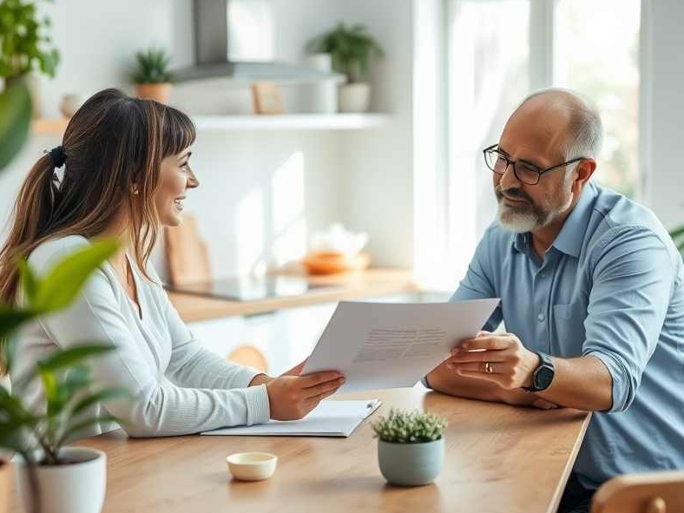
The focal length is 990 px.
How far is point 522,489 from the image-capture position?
4.78 ft

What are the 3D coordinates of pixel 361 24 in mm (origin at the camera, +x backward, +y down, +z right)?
(-4783, -1117, 94)

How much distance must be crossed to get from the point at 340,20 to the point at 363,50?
0.27 metres

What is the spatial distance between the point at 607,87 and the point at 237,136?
1649 millimetres

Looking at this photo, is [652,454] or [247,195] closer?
[652,454]

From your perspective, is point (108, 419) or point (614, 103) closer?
point (108, 419)

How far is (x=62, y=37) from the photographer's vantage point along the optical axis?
3724 mm

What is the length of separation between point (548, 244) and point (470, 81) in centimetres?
264

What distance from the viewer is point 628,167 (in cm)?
437

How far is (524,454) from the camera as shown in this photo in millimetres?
1635

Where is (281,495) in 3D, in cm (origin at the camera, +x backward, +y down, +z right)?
(-141, 34, -9)

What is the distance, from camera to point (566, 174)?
2.21 m

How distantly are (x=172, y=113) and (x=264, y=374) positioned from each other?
0.57m

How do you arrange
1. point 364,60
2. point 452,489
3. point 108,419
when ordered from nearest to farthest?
point 108,419 → point 452,489 → point 364,60

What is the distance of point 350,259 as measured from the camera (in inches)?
180

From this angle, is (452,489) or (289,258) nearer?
(452,489)

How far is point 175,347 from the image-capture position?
211cm

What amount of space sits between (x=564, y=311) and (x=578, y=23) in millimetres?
2620

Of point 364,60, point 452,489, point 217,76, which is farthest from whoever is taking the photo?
point 364,60

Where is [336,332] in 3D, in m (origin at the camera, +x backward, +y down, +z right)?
(-1.64, 0.13, -0.01)

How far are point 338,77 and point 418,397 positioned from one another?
2.49 metres

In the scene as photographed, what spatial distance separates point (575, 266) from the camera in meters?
2.16

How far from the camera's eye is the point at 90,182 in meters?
1.94
